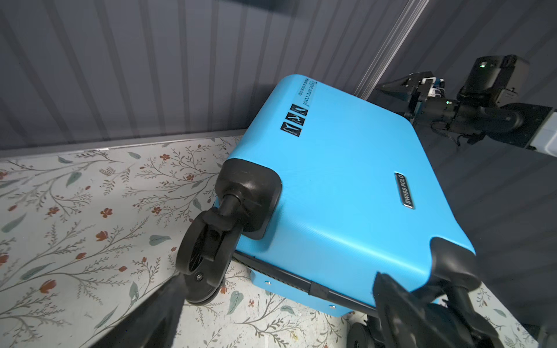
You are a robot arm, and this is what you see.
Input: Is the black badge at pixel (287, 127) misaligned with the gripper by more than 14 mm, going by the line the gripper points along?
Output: yes
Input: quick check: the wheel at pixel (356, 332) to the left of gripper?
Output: no
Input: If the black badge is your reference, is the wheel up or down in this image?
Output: down
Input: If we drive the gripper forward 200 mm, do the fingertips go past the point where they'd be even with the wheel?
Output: yes
